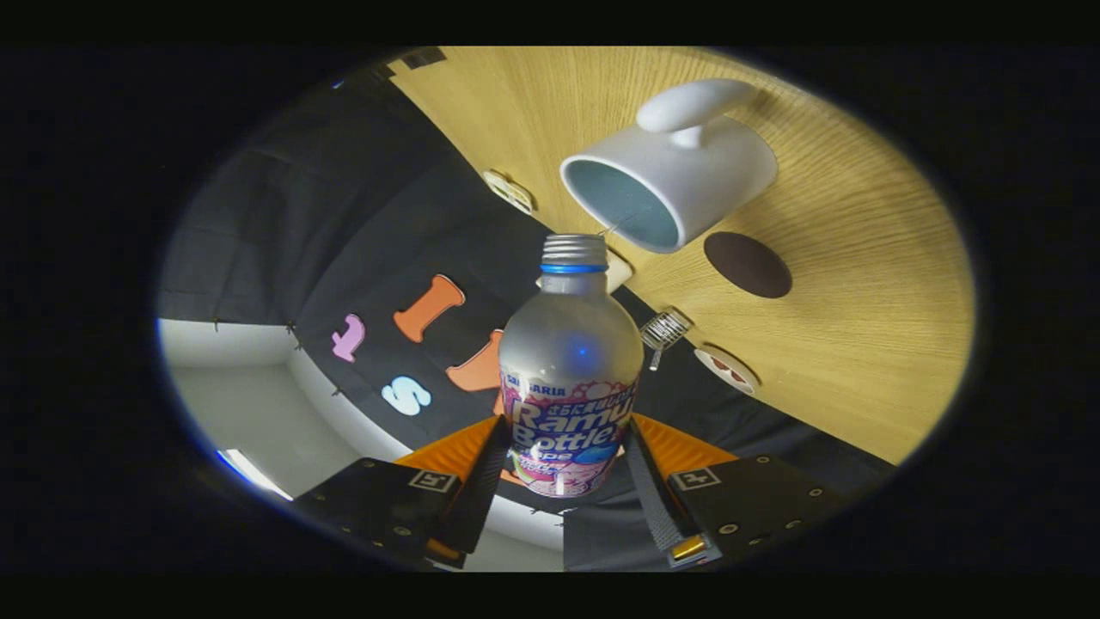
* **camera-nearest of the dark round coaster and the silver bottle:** The silver bottle
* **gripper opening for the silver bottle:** 5.9cm
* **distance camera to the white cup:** 8.5cm
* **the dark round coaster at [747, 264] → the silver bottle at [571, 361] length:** 23.4cm
